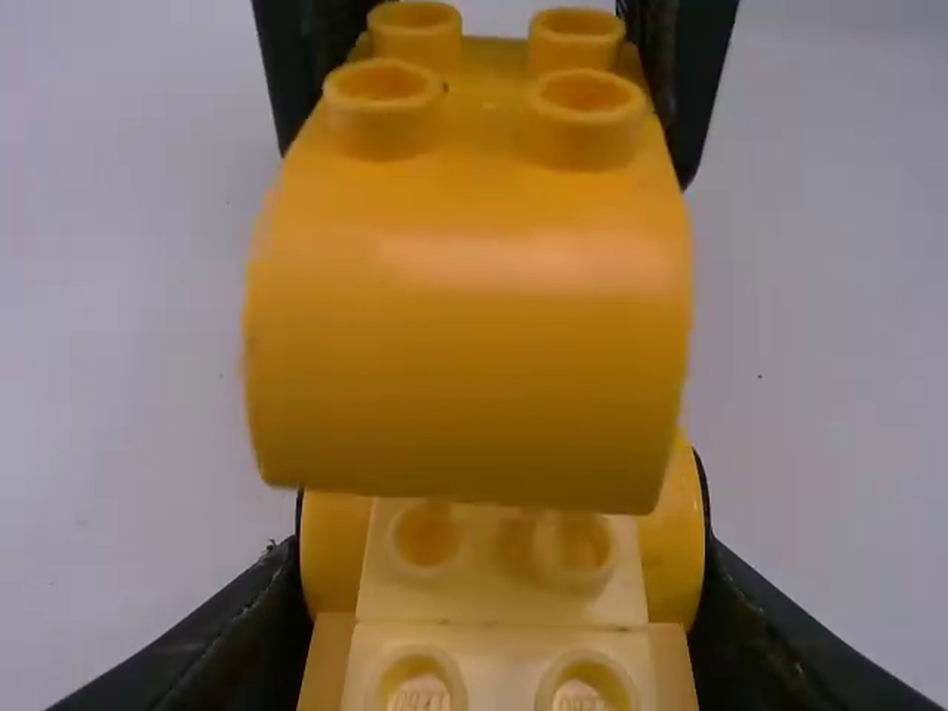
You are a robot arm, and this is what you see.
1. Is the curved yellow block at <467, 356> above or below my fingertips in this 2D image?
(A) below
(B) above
(B)
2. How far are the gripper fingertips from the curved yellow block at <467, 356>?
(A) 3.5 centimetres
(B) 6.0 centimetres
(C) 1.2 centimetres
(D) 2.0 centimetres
(B)
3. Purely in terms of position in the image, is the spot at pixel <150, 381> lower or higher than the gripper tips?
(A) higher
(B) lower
(A)
